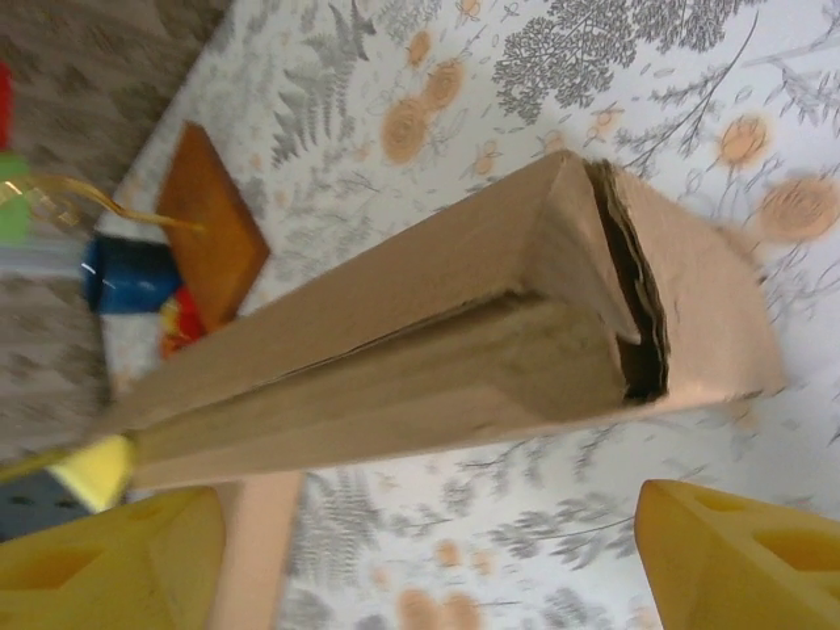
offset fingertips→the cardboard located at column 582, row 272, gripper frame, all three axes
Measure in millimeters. Right: 29mm; up: 38mm; forward: 22mm.
